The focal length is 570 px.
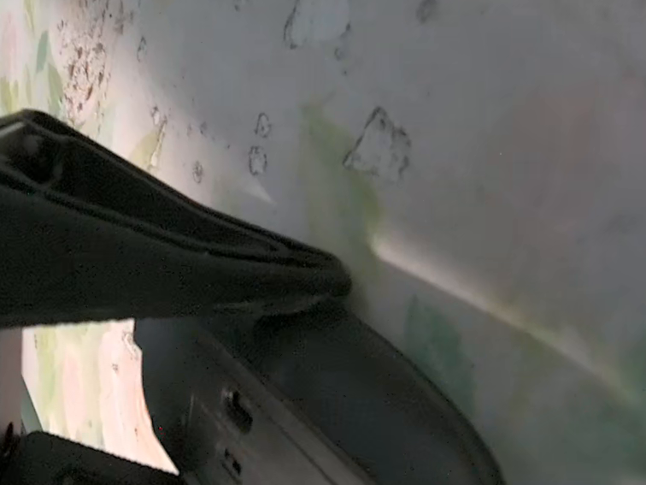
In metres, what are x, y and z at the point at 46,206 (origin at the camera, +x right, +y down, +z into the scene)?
(-0.044, -0.005, 0.086)

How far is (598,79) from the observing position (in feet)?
0.289

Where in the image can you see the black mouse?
[351, 408]

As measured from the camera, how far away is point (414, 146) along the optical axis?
112 mm

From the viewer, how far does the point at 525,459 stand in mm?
99

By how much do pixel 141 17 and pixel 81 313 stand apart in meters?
0.139

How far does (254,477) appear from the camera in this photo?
0.120m

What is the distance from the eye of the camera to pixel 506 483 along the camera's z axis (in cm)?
10.1

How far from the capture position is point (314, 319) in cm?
12.2

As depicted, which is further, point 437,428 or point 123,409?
point 123,409

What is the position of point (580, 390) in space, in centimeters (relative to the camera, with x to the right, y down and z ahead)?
(3.7, 2.1, 9.2)

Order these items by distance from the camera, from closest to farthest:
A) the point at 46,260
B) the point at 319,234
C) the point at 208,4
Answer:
the point at 46,260 → the point at 319,234 → the point at 208,4

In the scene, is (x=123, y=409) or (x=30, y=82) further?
(x=30, y=82)

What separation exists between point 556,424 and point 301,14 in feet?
0.309

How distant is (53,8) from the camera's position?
0.273m

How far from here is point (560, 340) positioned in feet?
0.307

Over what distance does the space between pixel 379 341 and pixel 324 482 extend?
0.088ft

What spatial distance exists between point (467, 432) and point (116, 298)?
0.063 meters
